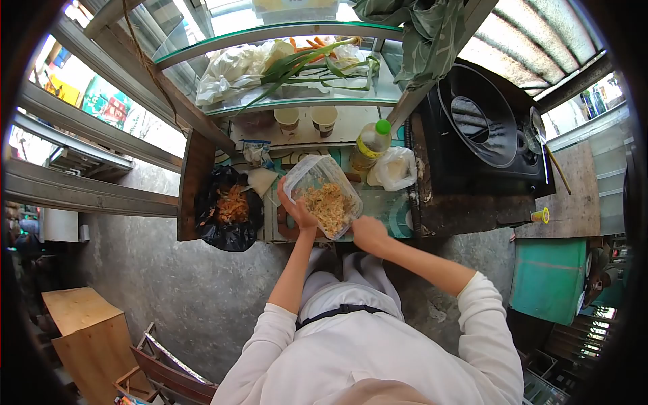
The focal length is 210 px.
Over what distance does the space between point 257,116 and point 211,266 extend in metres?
1.335

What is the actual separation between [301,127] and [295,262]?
0.401m

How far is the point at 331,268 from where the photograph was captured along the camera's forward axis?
1240mm

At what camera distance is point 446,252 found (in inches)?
59.42

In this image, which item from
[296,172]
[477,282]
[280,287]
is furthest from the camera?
[296,172]

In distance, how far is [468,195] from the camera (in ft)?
2.135

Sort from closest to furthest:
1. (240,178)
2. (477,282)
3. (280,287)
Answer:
(477,282)
(280,287)
(240,178)

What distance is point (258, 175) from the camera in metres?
0.588

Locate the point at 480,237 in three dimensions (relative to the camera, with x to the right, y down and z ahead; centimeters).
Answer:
(151.5, 36.6, 157.6)

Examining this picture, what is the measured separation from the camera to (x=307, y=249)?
1.465 ft

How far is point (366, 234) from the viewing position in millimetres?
413

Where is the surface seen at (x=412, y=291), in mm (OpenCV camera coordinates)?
(739, 775, 1518)

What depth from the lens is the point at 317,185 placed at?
54.6cm

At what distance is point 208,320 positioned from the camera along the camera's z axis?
4.482 feet

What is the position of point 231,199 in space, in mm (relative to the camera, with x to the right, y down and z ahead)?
(-267, 1, 557)

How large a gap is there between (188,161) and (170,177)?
1390 mm

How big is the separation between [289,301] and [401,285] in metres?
1.485

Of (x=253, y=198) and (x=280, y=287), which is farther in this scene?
(x=253, y=198)

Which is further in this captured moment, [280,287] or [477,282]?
[280,287]

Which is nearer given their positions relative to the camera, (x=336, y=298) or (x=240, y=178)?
(x=336, y=298)

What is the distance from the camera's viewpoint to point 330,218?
536 millimetres

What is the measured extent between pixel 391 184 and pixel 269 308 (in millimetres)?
423

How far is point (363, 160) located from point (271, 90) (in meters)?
0.334
